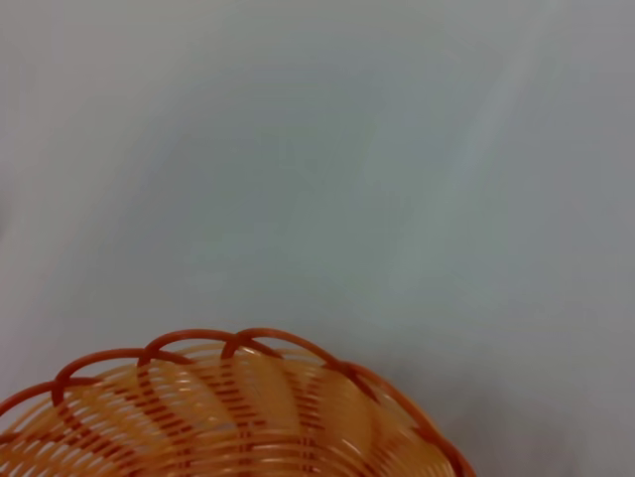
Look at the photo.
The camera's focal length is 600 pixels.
### Camera-to-spot at pixel [446, 49] range?
A. 0.303 meters B. 0.498 meters
A

### Looking at this photo, what's the depth of the spot at pixel [241, 259]?
A. 0.272 meters B. 0.570 meters
A

### For this image, is the camera closer to the spot at pixel [377, 330] or not, when compared with the spot at pixel [190, 102]?
A. No B. Yes
B

